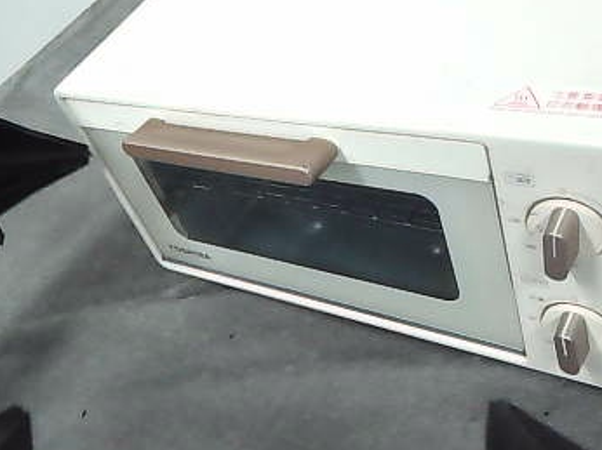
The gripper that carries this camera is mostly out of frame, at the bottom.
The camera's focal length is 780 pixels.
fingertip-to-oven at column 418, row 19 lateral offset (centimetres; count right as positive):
+8.7
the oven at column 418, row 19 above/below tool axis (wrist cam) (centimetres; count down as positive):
-3.0
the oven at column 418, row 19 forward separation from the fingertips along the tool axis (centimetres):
33.9
